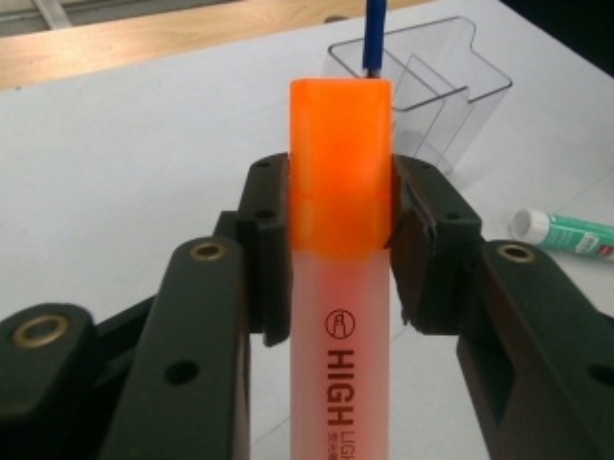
1. Please determine whether point (45, 229) is closer to the camera than the orange-capped highlighter at pixel (336, 278). Return a boolean.
false
2. I want to know how far point (426, 236) is from the camera.
8.1 cm
3. What's the depth to point (565, 395)?
5.1 cm
